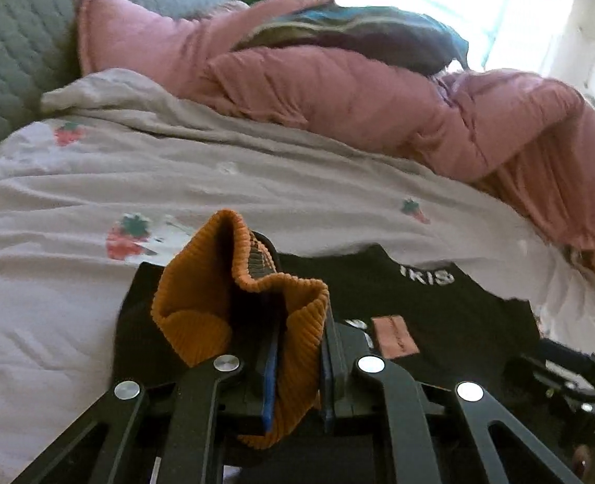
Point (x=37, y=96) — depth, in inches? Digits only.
16.4
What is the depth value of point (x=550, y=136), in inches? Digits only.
20.8
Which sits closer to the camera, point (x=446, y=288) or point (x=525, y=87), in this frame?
point (x=446, y=288)
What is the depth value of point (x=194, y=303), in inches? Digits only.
4.0
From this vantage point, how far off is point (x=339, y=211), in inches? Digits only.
17.5
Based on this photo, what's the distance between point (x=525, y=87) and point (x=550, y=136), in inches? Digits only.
5.3
